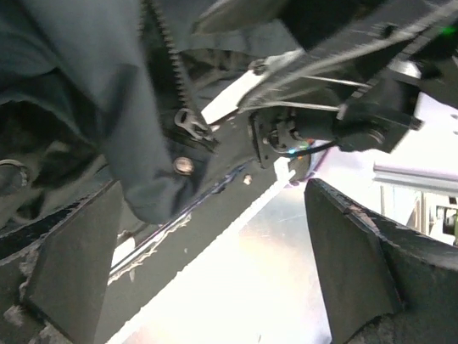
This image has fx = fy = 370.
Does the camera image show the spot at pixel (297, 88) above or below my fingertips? Above.
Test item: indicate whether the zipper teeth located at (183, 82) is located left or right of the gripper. Left.
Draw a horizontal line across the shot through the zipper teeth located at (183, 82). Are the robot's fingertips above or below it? Below.
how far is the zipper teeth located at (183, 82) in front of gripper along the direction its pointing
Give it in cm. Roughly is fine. 7 cm.
